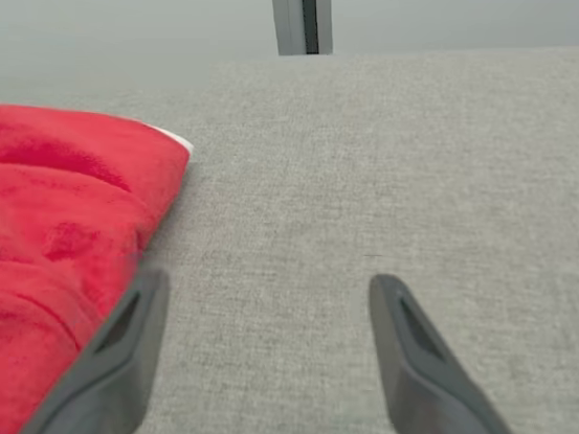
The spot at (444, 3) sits 0.61 m from the camera.
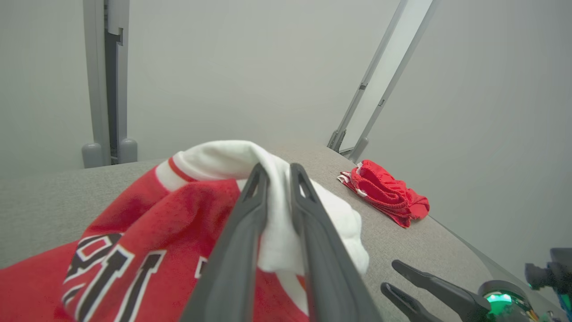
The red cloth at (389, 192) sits 0.42 m from the camera.
